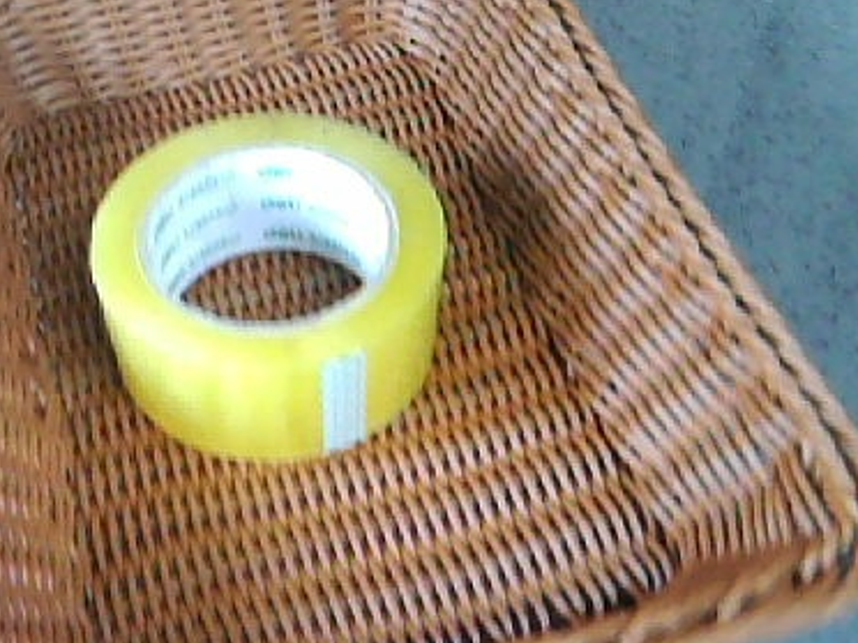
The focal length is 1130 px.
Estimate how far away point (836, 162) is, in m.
0.43
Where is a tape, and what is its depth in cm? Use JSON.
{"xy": [300, 388], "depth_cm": 33.0}
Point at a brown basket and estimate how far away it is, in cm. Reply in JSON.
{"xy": [623, 475], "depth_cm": 35.0}
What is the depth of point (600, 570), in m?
0.33
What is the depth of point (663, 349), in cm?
33.9
